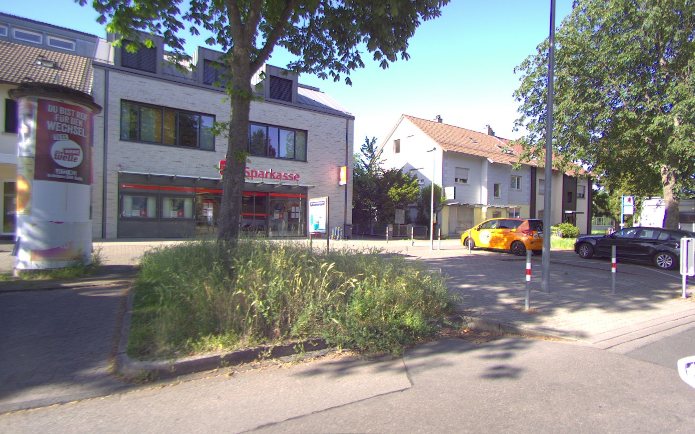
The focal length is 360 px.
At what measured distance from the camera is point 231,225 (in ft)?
21.3

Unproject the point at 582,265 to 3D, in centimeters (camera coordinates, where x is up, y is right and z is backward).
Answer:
(-154, 820, -1255)

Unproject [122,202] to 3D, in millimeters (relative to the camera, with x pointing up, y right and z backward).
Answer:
(765, -10508, -16433)

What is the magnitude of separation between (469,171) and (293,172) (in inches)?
639

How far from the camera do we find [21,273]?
24.6 feet

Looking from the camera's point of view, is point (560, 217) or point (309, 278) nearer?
point (309, 278)

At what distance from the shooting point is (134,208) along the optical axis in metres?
16.7

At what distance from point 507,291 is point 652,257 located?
9.27 meters

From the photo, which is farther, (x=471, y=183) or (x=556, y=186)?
(x=556, y=186)

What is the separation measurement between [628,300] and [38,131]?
41.7 feet

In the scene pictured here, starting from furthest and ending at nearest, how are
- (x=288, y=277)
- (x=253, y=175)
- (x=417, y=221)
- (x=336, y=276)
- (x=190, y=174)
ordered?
(x=417, y=221), (x=253, y=175), (x=190, y=174), (x=336, y=276), (x=288, y=277)

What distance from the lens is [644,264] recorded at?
13014 millimetres

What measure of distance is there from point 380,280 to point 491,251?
11911 mm

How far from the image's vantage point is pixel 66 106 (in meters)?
7.95

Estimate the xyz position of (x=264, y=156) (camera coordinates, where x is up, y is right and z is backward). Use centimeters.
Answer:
(338, -480, -1985)

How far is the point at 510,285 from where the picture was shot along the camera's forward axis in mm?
8146

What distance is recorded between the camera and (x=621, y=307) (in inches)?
251

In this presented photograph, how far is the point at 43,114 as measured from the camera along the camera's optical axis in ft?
25.2

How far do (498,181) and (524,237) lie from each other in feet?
56.5

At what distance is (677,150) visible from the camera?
1477 centimetres

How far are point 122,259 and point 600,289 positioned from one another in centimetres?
1247

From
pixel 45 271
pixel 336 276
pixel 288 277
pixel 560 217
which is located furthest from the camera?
pixel 560 217

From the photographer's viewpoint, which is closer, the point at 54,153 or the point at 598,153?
the point at 54,153
